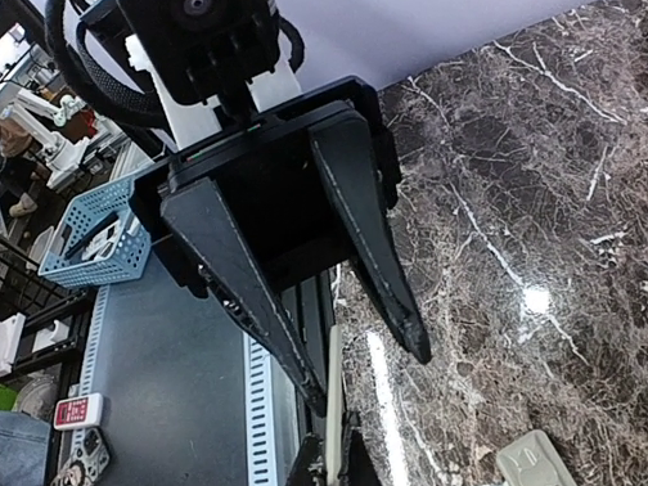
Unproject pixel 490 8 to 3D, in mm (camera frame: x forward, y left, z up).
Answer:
(652, -290, 406)

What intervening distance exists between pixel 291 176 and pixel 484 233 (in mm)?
375

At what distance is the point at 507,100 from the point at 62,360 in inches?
35.28

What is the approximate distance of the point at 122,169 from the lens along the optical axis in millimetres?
1058

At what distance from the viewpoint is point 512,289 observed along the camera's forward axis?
421 millimetres

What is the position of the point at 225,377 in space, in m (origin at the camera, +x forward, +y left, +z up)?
(0.534, 0.125, -0.171)

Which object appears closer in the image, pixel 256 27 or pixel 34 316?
pixel 256 27

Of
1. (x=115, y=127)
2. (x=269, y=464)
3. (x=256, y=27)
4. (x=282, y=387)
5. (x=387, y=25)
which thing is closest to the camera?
(x=256, y=27)

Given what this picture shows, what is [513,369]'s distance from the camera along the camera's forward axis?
0.38m

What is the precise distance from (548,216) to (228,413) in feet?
1.43

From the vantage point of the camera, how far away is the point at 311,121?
0.484 ft

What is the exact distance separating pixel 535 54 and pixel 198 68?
25.34 inches

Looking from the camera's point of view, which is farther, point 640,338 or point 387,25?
point 387,25

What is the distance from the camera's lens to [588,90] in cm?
50.0

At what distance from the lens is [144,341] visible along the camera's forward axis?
0.65m

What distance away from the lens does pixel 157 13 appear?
0.310ft

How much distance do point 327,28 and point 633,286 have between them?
0.59 metres

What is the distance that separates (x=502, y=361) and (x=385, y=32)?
557 mm

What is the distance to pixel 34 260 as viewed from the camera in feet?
9.21

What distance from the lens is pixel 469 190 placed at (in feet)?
1.69

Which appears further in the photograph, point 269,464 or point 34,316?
point 34,316

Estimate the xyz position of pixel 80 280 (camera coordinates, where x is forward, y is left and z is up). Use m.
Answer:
(0.795, 0.491, -0.080)

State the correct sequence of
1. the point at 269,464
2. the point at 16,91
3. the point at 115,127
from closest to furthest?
the point at 269,464 < the point at 16,91 < the point at 115,127
